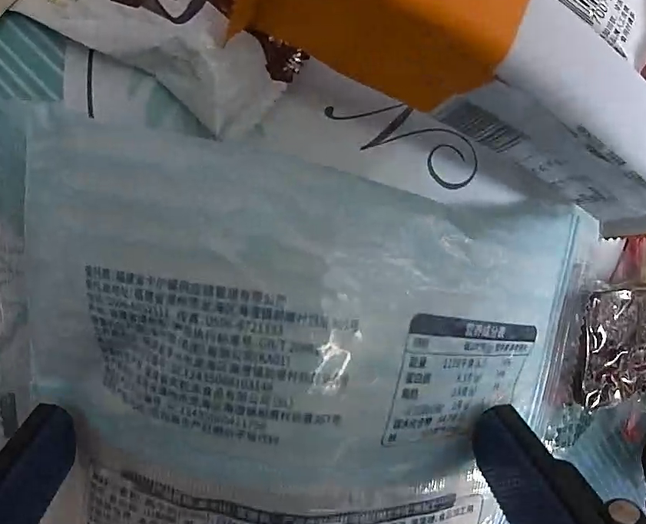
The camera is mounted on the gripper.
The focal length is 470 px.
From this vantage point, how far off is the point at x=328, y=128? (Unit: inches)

4.7 in, roughly.

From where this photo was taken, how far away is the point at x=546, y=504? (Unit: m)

Roughly 0.077 m from the viewpoint.

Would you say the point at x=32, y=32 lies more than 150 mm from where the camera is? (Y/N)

N

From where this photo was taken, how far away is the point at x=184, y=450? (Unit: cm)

It's about 9.8 cm away.

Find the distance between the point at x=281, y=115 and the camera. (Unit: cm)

That's 11.7 cm.

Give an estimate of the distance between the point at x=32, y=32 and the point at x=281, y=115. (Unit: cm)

It's about 7.3 cm.

